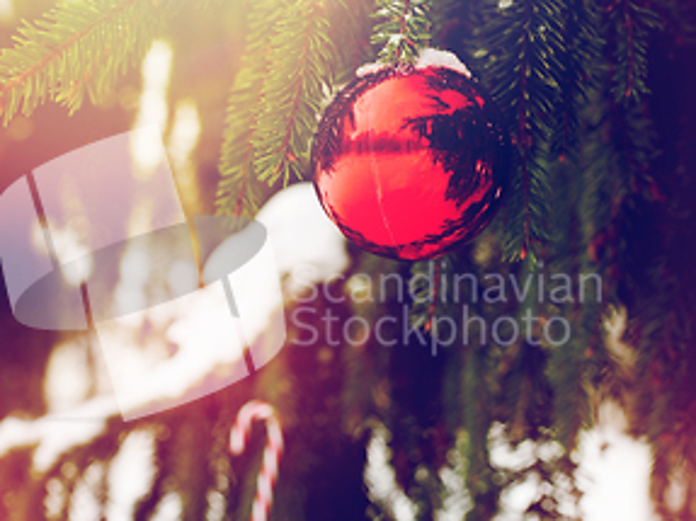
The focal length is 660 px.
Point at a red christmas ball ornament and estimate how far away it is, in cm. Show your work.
Location: (408, 161)
Endpoints: (384, 255), (437, 66)
Size in pixels = sqrt((437 - 384)^2 + (255 - 66)^2) = 196 px
True size: about 7.8 cm
Depth = focal length * true size / size in pixels = 660 * 7.8 / 196 = 26.3 cm
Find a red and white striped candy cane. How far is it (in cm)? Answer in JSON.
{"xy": [258, 502], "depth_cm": 41.9}
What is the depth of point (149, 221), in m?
0.500
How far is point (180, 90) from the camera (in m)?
0.543
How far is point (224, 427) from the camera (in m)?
0.450
